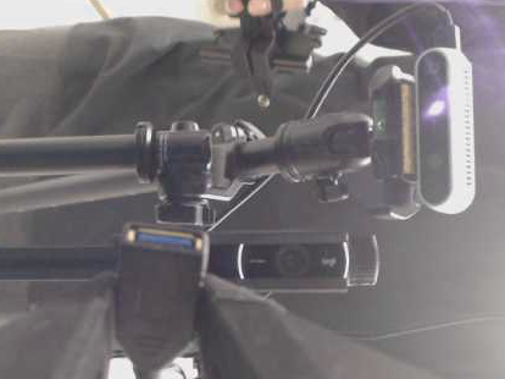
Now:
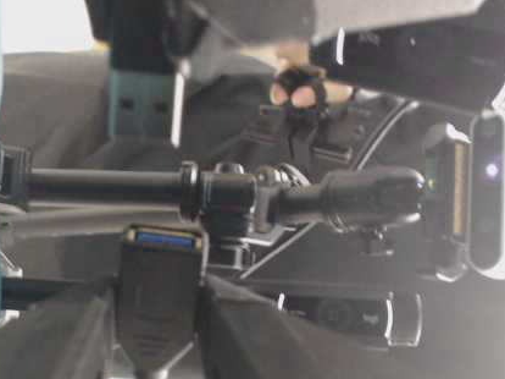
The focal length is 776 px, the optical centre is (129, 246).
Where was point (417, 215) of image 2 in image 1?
[369, 159]
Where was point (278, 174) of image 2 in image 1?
[234, 130]
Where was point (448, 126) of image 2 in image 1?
[393, 67]
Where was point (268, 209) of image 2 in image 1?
[226, 165]
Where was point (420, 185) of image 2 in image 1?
[370, 128]
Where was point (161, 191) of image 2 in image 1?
[119, 153]
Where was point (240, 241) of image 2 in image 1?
[200, 197]
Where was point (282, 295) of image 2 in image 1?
[241, 245]
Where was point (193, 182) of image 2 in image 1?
[149, 143]
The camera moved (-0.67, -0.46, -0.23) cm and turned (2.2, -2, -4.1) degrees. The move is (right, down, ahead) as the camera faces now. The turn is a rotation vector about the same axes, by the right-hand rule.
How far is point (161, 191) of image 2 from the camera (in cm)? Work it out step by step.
In image 1: (119, 153)
Lens distortion: small
Corrected for the turn = (119, 153) rotated by (-2.2, 2, 4.1) degrees = (152, 184)
Shift in x = 152 − 161 = -9 px, too small to triangulate
Estimated depth ≈ 52.1 cm
